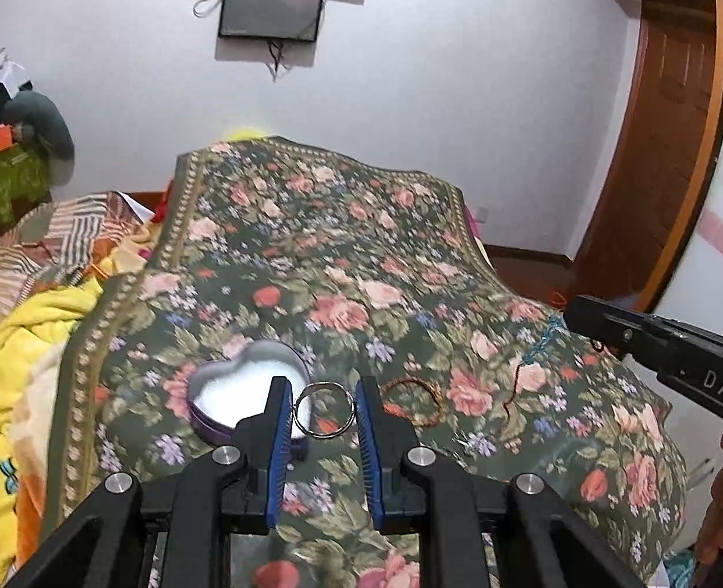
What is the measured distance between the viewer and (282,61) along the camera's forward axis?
124.2 cm

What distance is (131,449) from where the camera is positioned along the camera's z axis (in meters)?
0.208

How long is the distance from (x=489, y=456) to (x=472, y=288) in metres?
0.456

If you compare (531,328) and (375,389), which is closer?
(375,389)

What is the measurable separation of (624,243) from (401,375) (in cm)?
203.2

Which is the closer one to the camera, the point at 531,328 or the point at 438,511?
the point at 438,511

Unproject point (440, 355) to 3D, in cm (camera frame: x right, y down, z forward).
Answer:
(8.4, 6.4, 36.7)

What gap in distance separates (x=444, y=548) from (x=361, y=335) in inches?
11.69

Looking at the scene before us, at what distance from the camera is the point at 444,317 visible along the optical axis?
1.317ft

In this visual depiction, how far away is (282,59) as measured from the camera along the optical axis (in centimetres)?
123.7

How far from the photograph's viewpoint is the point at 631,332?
12.4cm

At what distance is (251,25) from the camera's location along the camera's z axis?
1.059m

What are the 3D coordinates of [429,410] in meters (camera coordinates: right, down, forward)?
(0.067, 0.110, 0.324)

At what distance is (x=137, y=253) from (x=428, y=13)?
1.542m

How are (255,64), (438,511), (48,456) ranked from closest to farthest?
(438,511), (48,456), (255,64)

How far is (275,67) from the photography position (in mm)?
1254

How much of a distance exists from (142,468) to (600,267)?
93.39 inches

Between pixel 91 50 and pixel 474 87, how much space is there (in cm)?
178.6

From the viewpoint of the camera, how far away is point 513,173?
181.1 centimetres

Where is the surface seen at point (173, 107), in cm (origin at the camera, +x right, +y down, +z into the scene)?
(-78.5, -81.1, 123.1)

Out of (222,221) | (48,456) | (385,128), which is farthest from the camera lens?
(385,128)

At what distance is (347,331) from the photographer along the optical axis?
35.0cm
